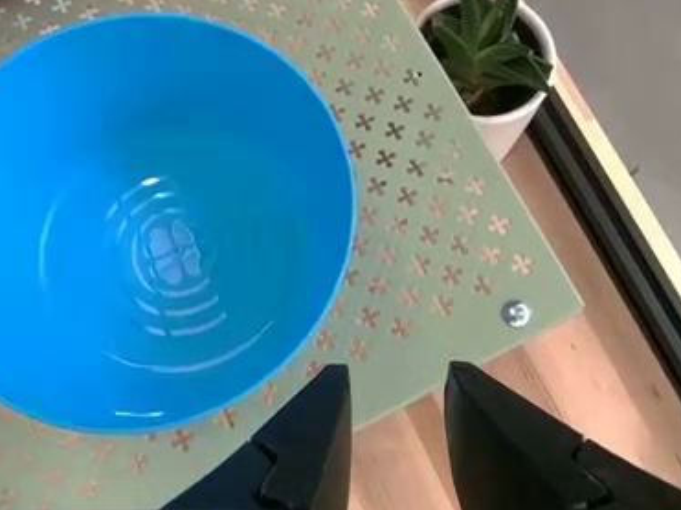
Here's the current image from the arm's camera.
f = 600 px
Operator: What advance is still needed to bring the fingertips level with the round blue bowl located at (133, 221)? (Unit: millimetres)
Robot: 103 mm
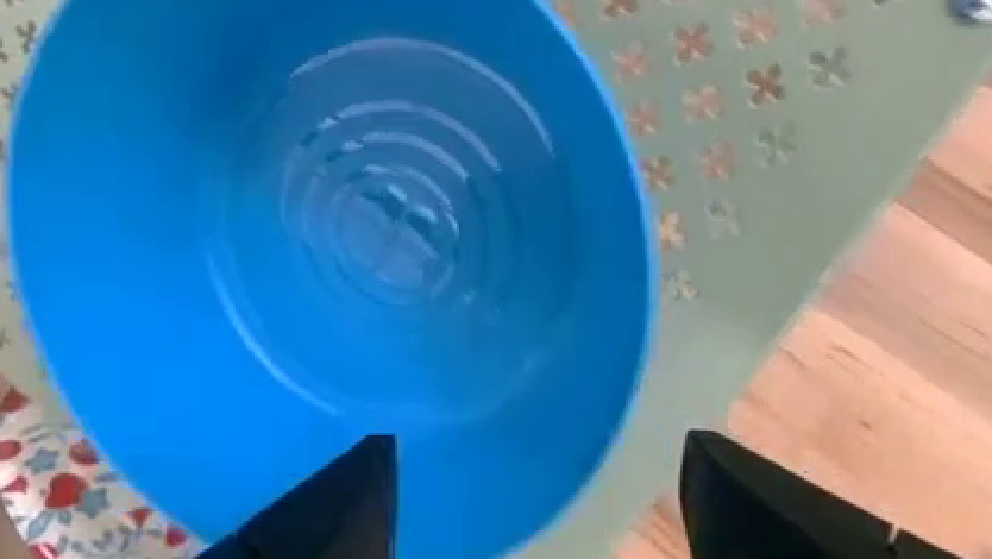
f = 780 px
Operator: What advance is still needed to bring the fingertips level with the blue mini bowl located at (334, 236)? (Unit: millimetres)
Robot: 75 mm
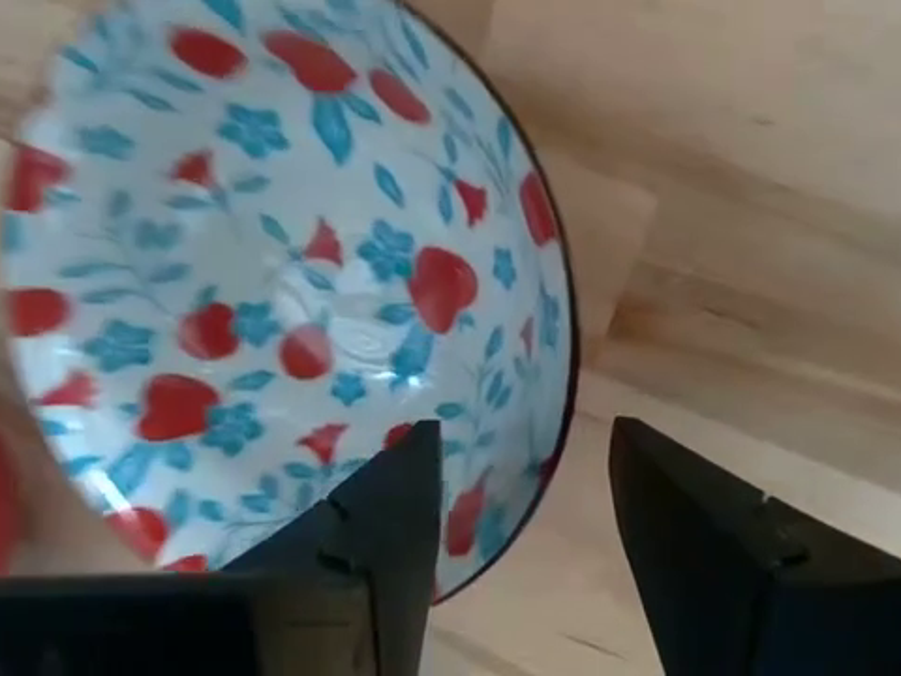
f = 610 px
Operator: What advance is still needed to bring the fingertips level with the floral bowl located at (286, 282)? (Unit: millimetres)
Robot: 53 mm
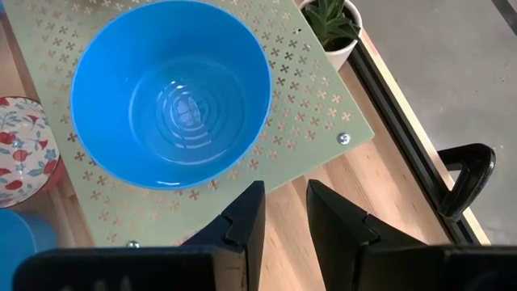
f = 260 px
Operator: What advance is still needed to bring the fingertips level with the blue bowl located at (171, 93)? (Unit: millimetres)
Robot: 105 mm
